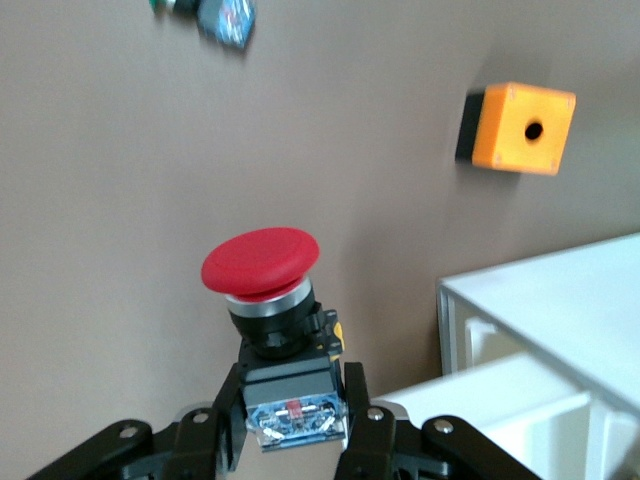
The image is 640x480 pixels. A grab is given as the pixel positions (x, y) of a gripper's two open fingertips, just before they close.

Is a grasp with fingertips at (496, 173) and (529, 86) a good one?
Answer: Yes

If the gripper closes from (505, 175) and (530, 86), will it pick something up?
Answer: Yes

